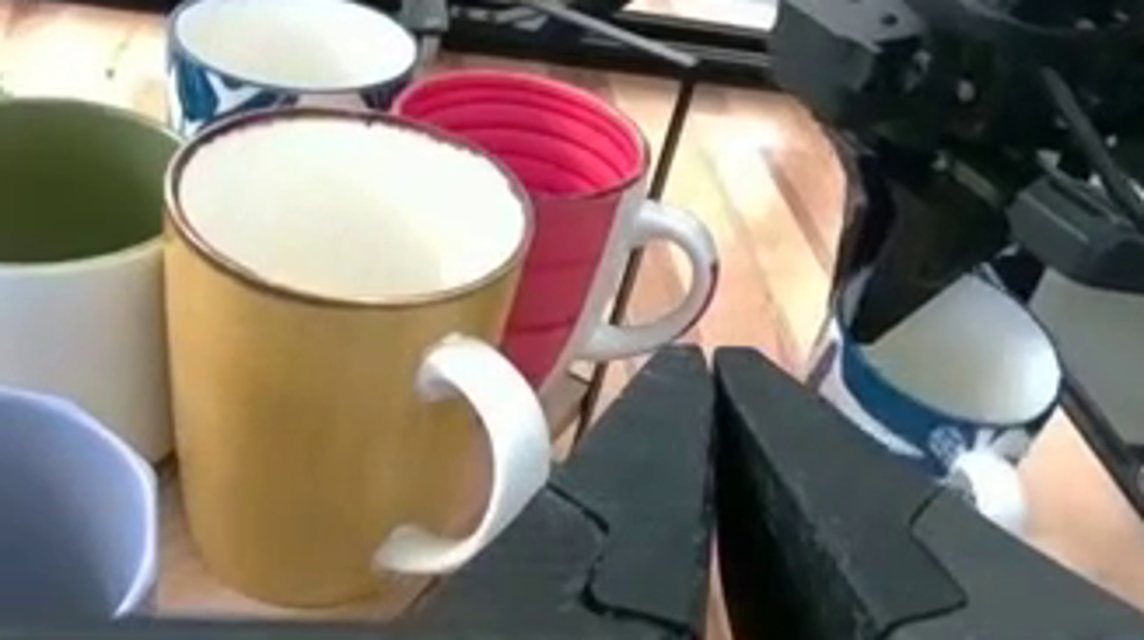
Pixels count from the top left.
(1) Not the pixel distance, the real one: how far is the blue-patterned white mug near (271, 50) from the yellow mug near (348, 222)? A rough figure will do.
Solution: 11 cm
(2) Tell me which of the yellow mug near (348, 222) and the blue-patterned white mug near (271, 50) is more distant from the lens.
Solution: the blue-patterned white mug
(3) Give me the depth of the red-pink mug near (544, 124). A rough figure will do.
Solution: 40 cm
(4) Along whichever side is longest, how long is the yellow mug near (348, 222)? A rough figure will do.
Solution: 14 cm
